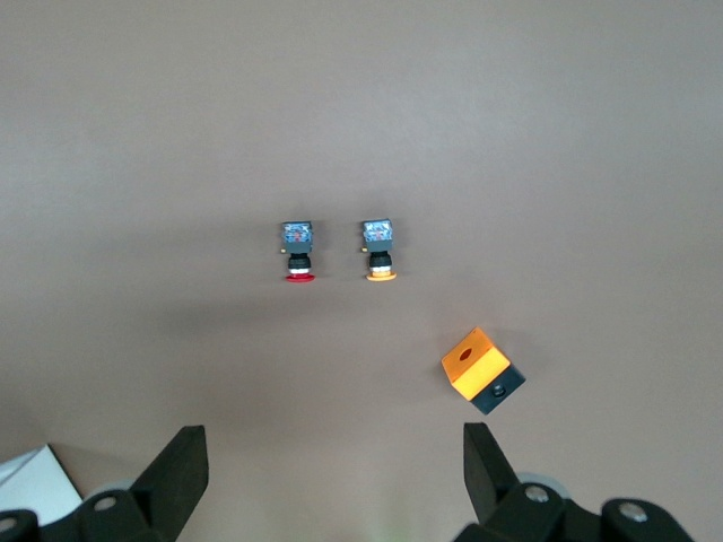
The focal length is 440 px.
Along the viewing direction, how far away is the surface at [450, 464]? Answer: 659 millimetres
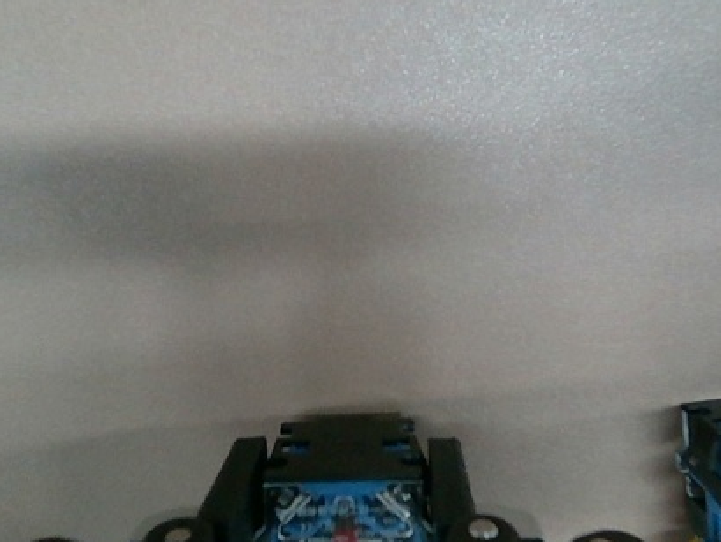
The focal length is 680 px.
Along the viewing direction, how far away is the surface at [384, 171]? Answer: 156 millimetres
